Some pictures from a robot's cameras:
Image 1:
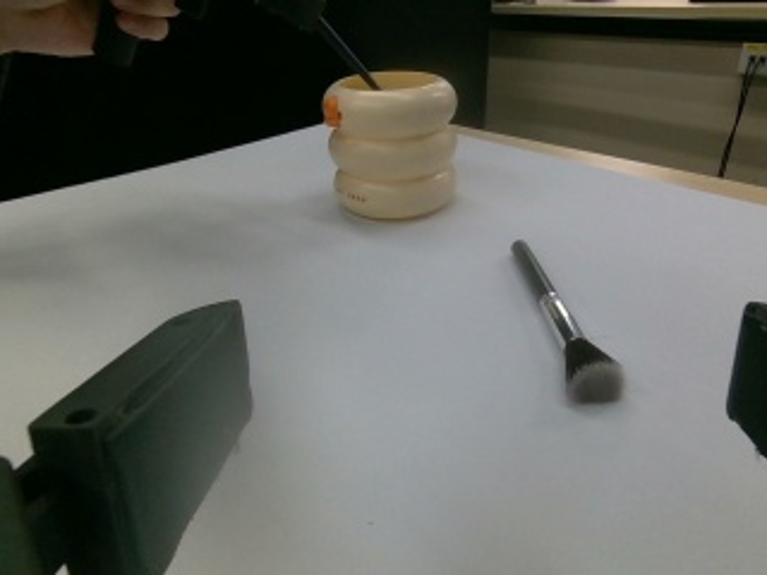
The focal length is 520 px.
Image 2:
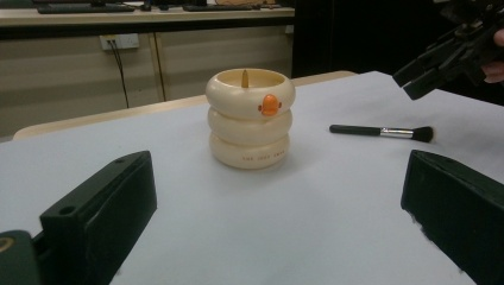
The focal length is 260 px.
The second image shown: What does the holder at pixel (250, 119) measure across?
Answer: Side to side, the width of the holder at pixel (250, 119) is about 9.5 cm.
